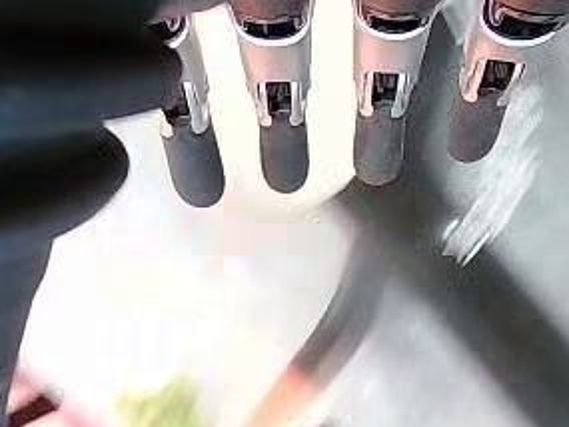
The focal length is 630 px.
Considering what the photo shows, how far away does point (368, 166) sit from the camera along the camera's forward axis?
169mm

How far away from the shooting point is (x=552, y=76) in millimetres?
690

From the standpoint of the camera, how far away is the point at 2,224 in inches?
2.17

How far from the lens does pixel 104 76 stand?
0.06 m

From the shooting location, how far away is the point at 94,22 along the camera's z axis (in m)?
0.06

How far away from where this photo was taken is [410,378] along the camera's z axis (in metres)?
0.51

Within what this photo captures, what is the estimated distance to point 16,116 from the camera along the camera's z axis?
51 mm
